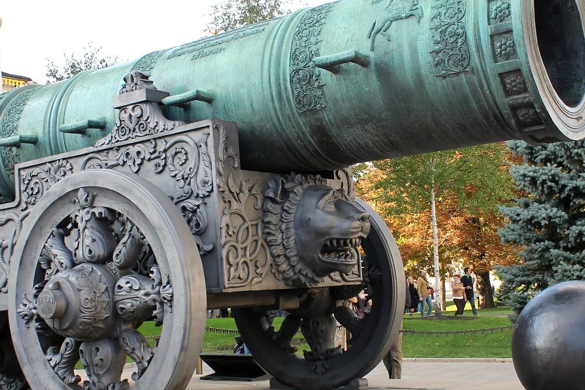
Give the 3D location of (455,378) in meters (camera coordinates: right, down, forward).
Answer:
(1.56, 1.76, 7.96)

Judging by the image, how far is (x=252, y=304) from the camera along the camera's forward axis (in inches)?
194

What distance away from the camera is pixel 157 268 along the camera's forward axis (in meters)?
4.21

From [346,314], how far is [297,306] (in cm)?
43

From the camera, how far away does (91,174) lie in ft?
14.9

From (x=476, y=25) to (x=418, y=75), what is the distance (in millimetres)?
378

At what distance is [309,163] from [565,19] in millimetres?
1537

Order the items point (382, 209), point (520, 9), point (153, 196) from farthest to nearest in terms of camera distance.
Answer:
point (382, 209) → point (153, 196) → point (520, 9)

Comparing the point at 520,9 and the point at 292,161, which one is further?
the point at 292,161

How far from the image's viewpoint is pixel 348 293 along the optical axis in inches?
221

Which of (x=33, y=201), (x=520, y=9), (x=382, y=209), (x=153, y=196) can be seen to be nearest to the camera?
(x=520, y=9)

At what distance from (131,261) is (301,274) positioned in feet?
3.09

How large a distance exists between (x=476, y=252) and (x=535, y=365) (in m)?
25.3

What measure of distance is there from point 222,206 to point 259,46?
917 mm

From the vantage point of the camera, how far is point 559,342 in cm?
391

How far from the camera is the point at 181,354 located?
12.9ft

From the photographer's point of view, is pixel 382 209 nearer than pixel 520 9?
No

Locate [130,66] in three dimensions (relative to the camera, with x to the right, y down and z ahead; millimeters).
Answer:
(-1021, -807, 5352)

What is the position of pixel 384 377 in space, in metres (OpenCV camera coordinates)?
(0.84, 1.66, 7.61)

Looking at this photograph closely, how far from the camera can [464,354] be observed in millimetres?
11663

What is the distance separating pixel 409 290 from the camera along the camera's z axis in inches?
985

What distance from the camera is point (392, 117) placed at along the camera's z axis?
13.6ft

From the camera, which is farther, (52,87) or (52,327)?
(52,87)
